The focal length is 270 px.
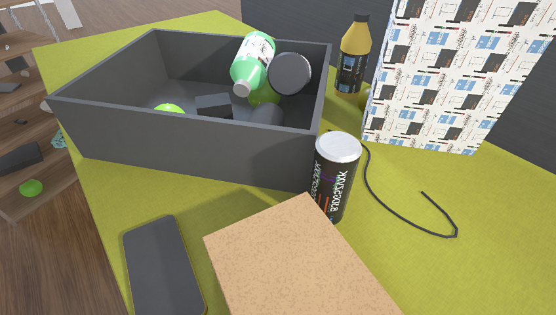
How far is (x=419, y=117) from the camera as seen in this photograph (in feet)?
1.522

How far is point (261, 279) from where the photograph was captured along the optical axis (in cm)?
25.9

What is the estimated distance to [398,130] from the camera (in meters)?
0.491

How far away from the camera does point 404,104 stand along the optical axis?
0.454m

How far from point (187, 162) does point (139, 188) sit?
87 millimetres

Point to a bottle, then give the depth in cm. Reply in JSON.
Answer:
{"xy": [252, 63], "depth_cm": 47.7}

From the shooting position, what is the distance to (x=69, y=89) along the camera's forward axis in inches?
16.89

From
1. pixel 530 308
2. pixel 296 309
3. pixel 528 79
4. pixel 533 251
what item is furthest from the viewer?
pixel 528 79

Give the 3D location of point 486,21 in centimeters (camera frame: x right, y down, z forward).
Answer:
(26.9, -17.5, 35.3)

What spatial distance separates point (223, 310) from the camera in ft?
1.010

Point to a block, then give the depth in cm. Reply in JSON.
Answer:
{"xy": [214, 105], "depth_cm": 51.1}

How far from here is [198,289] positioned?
1.039ft

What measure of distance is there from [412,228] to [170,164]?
14.93 inches

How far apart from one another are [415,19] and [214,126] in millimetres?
306

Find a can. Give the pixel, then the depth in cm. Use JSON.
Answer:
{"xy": [288, 73], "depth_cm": 46.5}

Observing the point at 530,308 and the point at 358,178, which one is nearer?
the point at 530,308

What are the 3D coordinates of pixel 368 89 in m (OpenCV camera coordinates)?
(0.181, -0.135, 0.545)

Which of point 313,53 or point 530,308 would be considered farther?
point 313,53

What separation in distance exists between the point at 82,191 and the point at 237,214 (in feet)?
4.078

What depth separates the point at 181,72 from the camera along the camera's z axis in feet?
2.186
